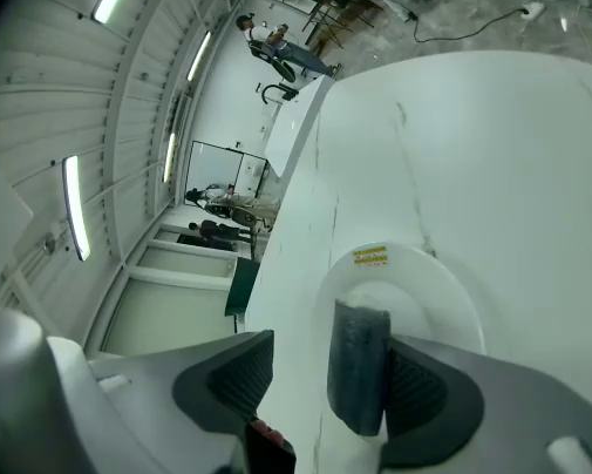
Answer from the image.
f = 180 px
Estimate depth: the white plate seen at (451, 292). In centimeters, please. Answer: Looks like 8 centimeters.
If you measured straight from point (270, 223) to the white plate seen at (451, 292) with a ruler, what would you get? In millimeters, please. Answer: About 3677 millimeters.
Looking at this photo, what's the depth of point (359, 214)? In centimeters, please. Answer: Around 17 centimeters.
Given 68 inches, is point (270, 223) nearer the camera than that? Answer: nope
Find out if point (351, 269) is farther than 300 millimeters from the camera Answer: nope
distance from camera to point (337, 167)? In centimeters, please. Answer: 22 centimeters.
